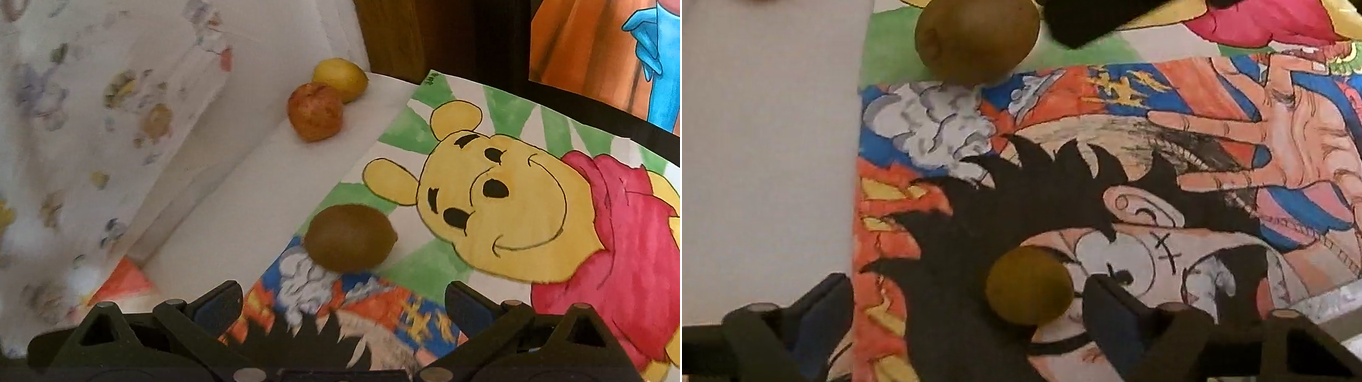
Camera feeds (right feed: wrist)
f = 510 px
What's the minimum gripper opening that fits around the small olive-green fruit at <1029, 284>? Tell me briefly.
Looks like 2.9 centimeters.

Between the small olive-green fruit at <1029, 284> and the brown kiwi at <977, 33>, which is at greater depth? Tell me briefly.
The brown kiwi sits farther back.

